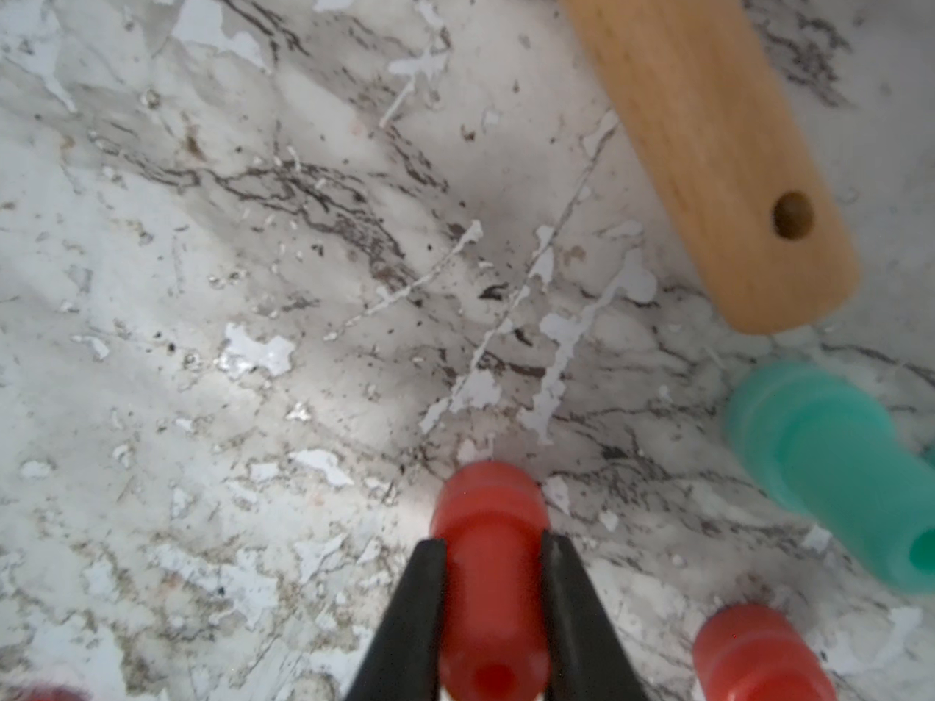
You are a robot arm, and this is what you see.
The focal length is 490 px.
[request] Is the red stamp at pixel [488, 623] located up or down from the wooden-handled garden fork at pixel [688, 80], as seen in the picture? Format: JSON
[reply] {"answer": "down"}
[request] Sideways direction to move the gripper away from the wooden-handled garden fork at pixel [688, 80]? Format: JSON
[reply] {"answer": "left"}
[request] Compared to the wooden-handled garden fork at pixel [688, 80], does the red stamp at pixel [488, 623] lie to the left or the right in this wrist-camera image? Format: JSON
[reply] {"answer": "left"}
